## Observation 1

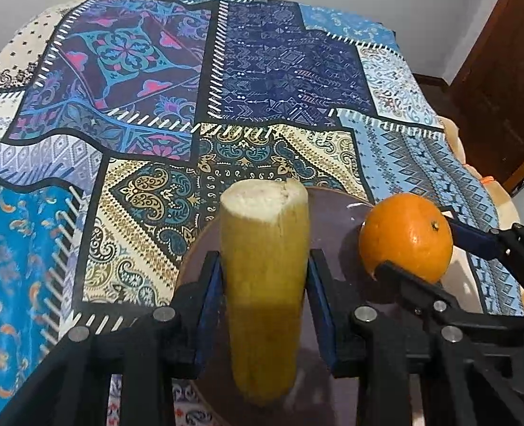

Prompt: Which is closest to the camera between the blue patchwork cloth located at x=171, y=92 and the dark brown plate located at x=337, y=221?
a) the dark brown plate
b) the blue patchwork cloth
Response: a

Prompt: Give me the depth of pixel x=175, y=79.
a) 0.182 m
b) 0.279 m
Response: b

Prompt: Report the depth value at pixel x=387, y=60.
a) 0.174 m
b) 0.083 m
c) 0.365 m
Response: c

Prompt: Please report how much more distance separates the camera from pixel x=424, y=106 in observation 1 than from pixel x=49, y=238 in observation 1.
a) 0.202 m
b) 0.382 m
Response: a

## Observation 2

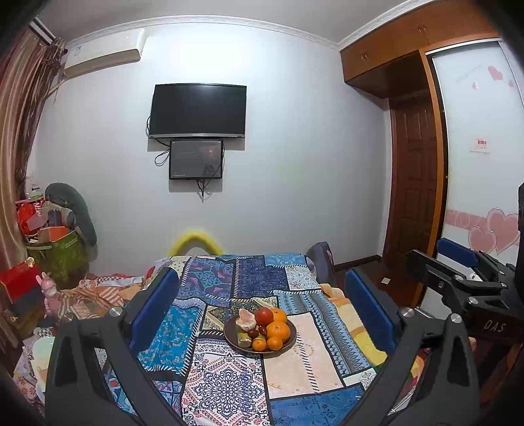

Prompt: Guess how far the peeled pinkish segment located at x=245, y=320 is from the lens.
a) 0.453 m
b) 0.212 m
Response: a

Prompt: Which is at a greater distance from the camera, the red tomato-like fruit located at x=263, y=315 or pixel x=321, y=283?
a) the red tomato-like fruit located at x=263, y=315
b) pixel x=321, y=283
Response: b

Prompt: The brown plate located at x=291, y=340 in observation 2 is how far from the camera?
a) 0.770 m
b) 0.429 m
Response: b

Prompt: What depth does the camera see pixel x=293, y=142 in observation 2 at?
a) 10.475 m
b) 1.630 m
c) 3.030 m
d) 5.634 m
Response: b

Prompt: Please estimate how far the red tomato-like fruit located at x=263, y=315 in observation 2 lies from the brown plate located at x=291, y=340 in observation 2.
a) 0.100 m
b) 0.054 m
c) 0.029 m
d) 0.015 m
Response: a

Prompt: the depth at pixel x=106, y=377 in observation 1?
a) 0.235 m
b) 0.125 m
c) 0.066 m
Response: c

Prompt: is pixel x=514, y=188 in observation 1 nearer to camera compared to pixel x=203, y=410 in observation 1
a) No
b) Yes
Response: a

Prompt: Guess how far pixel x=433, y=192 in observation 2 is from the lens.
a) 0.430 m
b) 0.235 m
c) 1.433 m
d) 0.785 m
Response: c

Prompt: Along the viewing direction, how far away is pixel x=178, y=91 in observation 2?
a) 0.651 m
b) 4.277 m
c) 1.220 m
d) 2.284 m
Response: c

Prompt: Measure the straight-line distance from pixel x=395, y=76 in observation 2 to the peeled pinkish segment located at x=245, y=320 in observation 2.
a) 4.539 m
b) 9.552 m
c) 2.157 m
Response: c

